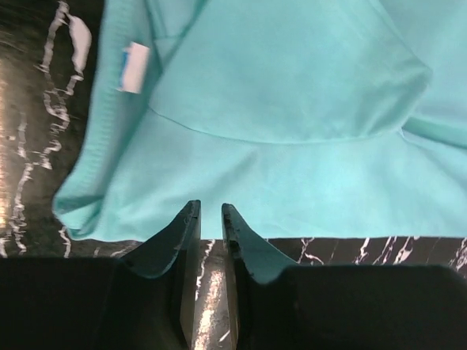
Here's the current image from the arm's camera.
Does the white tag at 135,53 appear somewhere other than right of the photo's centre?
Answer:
Yes
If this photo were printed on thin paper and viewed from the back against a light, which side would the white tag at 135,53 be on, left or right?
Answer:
Right
